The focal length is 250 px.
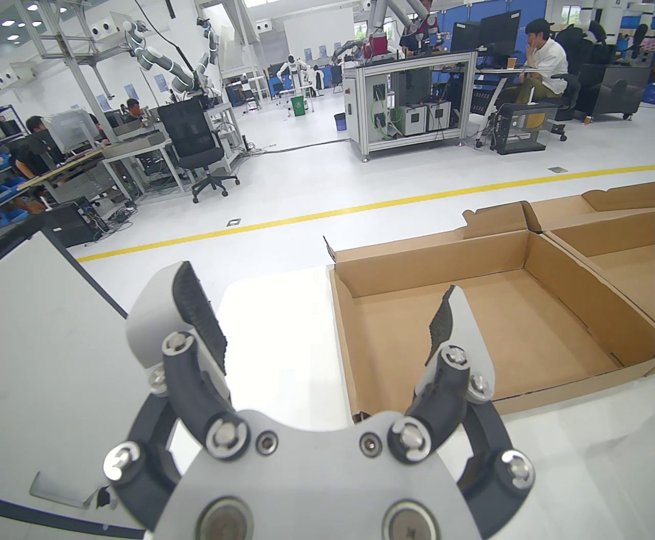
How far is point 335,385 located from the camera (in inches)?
12.37

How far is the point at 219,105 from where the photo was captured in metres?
3.380

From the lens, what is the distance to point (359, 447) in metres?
0.061

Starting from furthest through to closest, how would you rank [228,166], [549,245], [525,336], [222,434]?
[228,166]
[549,245]
[525,336]
[222,434]

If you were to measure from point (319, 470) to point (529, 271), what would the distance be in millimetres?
471

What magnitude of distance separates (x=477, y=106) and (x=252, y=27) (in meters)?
4.910

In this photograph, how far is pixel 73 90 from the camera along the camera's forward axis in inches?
125.01

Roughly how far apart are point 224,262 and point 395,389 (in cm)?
182.6

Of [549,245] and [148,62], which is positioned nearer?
[549,245]

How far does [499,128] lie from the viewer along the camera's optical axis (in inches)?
96.75

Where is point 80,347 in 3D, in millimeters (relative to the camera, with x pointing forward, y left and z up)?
(420, 437, -137)

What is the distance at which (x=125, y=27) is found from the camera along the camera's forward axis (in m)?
2.475

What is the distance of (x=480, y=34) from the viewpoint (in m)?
2.263

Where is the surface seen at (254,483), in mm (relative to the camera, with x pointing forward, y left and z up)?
(54, 15, -48)

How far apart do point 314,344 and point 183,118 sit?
330.3 cm

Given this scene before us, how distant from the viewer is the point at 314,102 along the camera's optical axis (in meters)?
5.530

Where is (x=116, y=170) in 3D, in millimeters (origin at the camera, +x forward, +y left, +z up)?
(3263, 2826, 1435)

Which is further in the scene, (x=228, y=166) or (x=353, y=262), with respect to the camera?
(x=228, y=166)

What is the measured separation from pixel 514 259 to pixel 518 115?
3.050m

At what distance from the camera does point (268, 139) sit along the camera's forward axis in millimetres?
4229

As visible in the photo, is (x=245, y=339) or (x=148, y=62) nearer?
(x=245, y=339)

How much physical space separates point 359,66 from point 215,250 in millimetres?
2309

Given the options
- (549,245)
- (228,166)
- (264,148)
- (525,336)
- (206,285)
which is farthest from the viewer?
(264,148)
